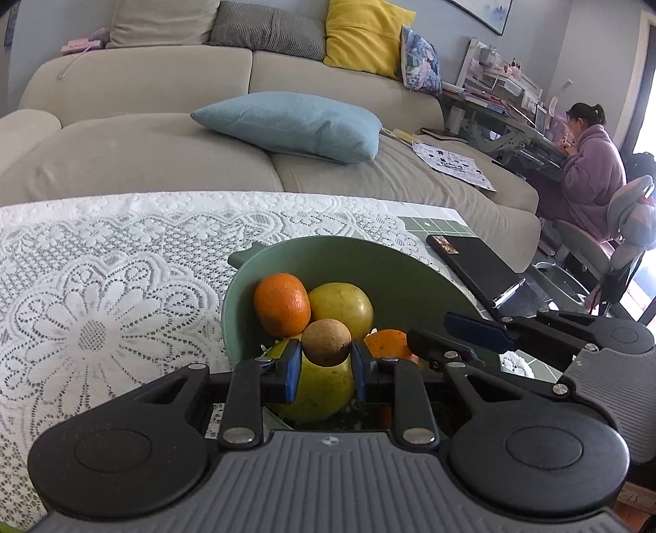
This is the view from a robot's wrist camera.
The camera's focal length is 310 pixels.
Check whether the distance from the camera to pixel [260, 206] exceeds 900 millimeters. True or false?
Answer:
false
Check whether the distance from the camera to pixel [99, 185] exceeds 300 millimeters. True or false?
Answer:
true
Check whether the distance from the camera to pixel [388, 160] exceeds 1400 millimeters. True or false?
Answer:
false
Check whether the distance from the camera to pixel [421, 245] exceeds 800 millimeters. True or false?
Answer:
false
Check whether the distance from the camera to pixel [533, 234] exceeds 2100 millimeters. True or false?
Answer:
false
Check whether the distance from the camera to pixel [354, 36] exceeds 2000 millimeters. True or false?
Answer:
false
